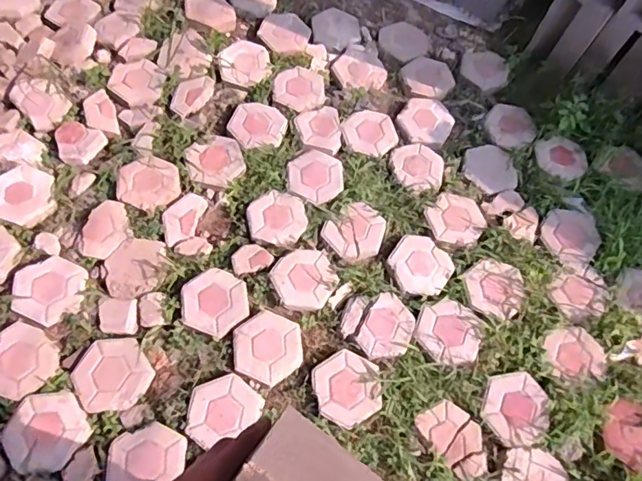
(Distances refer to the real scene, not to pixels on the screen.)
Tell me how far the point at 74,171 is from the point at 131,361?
2.249 feet

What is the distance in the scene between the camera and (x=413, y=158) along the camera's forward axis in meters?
1.78

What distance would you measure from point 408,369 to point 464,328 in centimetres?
21.8

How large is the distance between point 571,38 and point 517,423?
1323 millimetres

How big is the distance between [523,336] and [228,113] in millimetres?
1264

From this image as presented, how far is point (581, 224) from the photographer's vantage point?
1.69 m

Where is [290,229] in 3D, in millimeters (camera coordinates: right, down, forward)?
(-101, -38, 1668)

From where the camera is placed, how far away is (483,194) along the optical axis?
5.695ft

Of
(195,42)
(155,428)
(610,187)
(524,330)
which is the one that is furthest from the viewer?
(195,42)

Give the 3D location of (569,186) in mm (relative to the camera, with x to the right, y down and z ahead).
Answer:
(854, -186, 1716)

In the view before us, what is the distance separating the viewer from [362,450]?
139.6cm

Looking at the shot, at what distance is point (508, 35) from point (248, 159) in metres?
1.18

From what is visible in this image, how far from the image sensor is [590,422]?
1.41 m

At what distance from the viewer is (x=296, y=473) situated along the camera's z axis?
408 mm

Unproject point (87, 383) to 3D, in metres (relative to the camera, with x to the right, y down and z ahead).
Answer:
(-0.660, 0.406, 1.413)

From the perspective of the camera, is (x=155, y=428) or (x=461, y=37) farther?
(x=461, y=37)

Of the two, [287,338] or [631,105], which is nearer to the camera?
[287,338]

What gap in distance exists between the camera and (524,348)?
1504 millimetres

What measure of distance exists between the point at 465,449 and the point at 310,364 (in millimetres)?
493

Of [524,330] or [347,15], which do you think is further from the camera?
[347,15]

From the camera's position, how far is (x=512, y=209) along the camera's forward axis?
1714mm

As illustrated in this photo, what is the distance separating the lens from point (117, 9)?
6.620 feet

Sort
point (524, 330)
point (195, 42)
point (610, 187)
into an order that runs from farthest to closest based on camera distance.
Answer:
point (195, 42)
point (610, 187)
point (524, 330)
